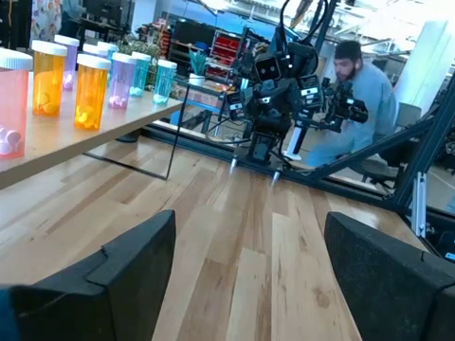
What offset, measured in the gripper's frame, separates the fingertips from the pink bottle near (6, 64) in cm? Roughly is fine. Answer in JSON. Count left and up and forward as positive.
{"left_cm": 13, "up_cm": 5, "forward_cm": 8}

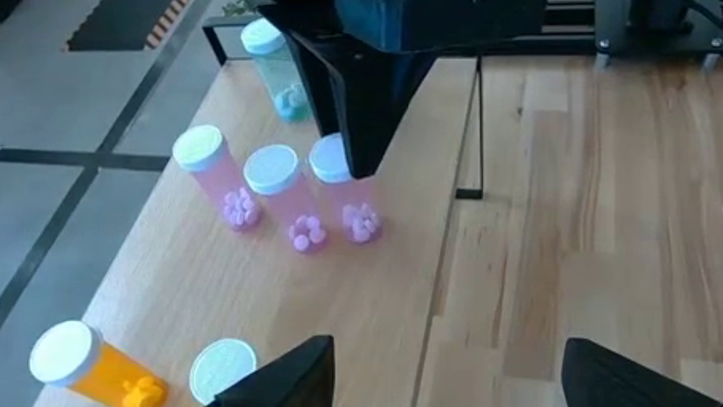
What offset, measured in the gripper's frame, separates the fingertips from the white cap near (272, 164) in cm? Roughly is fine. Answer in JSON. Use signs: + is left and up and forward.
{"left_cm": 8, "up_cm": 2, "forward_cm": 15}

